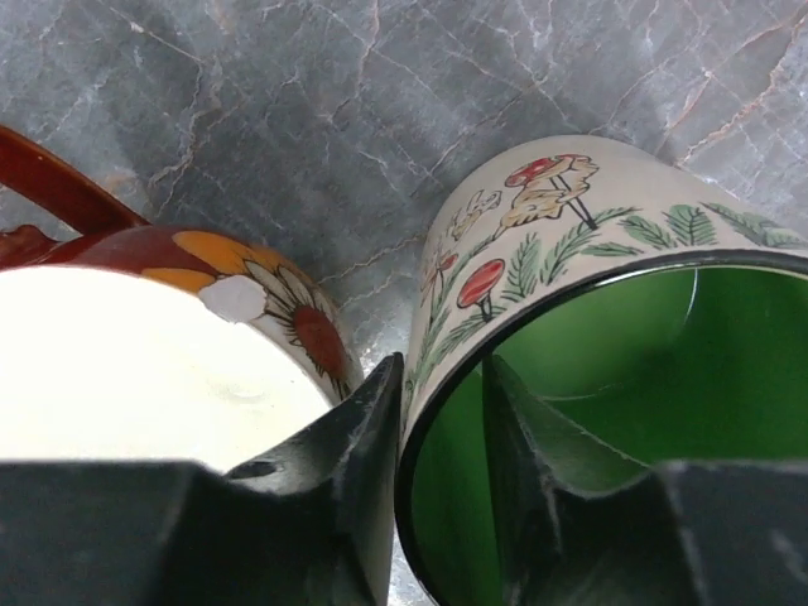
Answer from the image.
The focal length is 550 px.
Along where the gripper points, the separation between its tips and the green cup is 1 inch.
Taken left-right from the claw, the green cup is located 3 inches right.
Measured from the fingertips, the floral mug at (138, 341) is 3 inches away.
